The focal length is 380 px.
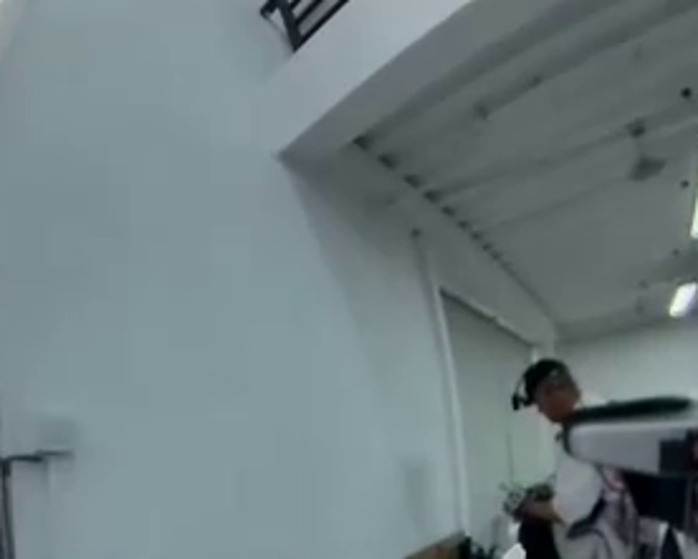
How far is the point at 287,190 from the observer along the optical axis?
1558mm

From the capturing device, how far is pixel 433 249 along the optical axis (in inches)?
105.38

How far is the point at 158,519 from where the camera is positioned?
0.669 metres

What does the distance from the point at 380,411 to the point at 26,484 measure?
4.314ft

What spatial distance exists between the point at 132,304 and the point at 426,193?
207.8 centimetres

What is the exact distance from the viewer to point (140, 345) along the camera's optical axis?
2.647ft

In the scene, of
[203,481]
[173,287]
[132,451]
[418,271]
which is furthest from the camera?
[418,271]

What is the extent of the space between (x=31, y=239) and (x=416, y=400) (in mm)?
1689

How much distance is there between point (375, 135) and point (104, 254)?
1.560 m

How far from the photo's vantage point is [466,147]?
2212mm

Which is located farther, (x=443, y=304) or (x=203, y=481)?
(x=443, y=304)

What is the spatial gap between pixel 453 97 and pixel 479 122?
24.1 cm

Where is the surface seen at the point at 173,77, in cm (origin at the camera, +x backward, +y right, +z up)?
(-130.5, -57.9, 79.1)

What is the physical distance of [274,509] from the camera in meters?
0.954

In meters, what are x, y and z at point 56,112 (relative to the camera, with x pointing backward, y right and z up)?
(-0.855, -0.749, 0.528)

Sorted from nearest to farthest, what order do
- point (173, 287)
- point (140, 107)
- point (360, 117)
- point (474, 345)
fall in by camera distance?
point (173, 287)
point (140, 107)
point (360, 117)
point (474, 345)

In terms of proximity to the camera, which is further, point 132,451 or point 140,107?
point 140,107

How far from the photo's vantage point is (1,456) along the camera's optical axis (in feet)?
1.421

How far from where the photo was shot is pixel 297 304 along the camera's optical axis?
1.343 metres

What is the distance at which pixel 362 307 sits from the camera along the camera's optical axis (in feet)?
5.569

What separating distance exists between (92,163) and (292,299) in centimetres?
77.0

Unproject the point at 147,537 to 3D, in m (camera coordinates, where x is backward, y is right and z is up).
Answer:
(-0.631, -0.405, -0.571)
